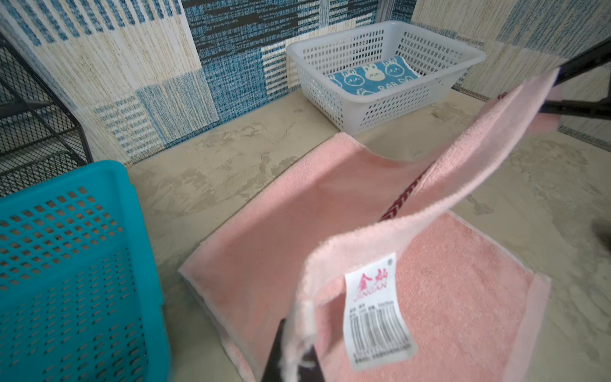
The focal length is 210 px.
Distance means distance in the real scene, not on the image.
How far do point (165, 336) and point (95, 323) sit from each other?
17.4 centimetres

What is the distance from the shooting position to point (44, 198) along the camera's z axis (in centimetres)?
24.6

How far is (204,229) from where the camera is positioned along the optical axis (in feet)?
1.054

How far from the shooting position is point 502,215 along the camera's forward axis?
0.325 meters

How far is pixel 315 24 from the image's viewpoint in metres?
0.545

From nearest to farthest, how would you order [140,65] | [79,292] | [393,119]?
[79,292]
[140,65]
[393,119]

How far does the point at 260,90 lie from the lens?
54.4 cm

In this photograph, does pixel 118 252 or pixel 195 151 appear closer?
pixel 118 252

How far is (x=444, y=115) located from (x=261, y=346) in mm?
555

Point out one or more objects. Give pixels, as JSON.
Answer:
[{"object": "white barcode label", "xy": [376, 314]}]

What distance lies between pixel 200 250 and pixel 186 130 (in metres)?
0.292

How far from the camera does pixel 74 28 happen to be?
30.1 cm

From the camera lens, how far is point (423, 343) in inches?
9.08

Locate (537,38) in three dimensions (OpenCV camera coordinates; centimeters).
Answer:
(51.3, -28.4, 44.7)

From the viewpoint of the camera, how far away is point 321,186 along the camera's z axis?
1.163ft

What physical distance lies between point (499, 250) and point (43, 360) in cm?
55.9

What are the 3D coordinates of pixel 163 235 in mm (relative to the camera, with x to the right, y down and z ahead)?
(-193, 71, 317)
